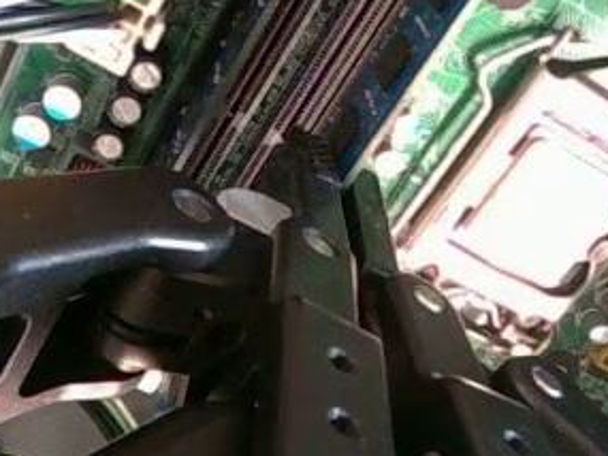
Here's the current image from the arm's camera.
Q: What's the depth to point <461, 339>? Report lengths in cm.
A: 12.3 centimeters
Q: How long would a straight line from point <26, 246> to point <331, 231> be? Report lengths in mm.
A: 55 millimeters
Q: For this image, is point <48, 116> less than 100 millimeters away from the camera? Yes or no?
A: no
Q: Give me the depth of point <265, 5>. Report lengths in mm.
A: 158 millimeters
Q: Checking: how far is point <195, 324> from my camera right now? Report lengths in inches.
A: 4.5 inches
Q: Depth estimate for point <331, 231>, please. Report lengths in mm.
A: 134 millimeters
